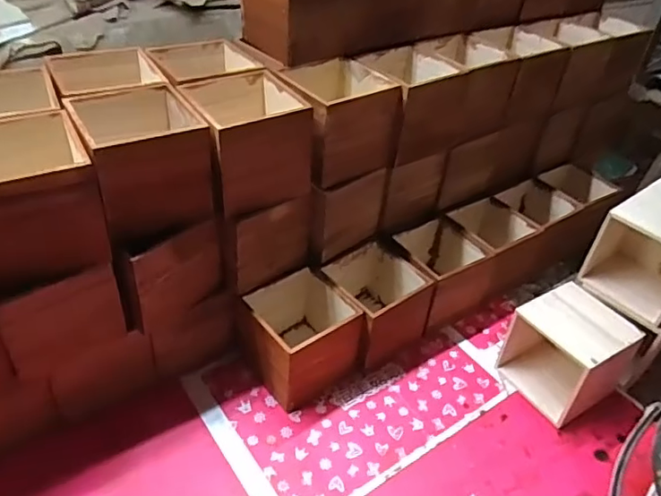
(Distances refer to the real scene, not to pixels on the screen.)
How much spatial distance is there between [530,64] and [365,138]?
33.1 centimetres

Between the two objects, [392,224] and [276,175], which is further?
[392,224]

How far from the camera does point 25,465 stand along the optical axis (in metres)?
0.677

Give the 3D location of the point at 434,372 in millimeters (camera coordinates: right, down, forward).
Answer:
(157, 188, 841)

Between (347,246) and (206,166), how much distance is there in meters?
0.285

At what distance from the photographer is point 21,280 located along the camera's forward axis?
1.863 ft

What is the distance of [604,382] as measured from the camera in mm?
818

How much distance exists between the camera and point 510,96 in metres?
0.898

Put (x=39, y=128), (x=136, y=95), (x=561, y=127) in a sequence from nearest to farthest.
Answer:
(x=39, y=128), (x=136, y=95), (x=561, y=127)

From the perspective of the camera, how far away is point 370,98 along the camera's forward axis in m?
0.715

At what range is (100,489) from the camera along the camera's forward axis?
0.679 m

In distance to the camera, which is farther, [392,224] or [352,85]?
[392,224]

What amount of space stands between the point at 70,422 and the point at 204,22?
4.352 feet

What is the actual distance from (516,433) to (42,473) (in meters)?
0.617

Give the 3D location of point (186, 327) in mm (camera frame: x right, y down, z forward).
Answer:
(-196, 108, 761)

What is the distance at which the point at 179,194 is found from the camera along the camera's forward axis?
2.089ft

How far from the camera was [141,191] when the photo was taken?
23.82 inches

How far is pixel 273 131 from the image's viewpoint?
66.1 cm

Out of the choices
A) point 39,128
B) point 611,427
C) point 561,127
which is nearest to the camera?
point 39,128

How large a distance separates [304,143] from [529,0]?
591mm

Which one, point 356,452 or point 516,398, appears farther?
point 516,398

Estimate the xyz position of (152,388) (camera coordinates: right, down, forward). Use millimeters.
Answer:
(-246, 194, 774)

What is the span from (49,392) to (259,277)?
293 mm
